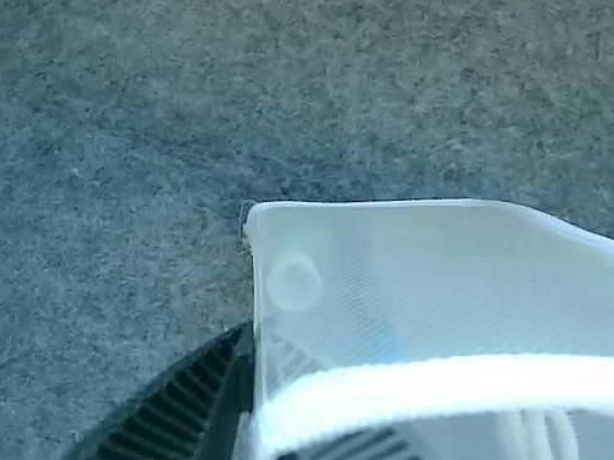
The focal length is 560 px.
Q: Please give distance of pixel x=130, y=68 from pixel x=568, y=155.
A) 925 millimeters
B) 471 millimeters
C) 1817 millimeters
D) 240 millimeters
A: D
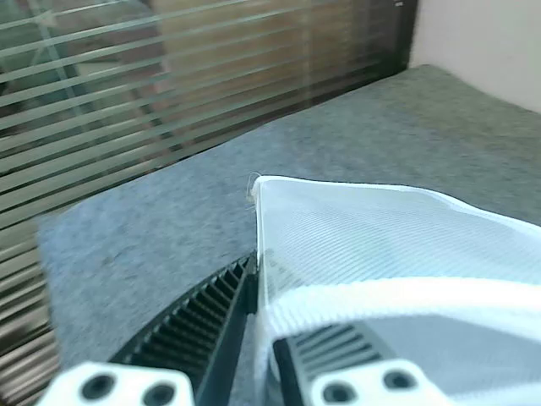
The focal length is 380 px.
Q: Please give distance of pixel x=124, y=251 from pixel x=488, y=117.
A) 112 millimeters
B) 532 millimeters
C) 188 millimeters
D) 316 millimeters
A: B
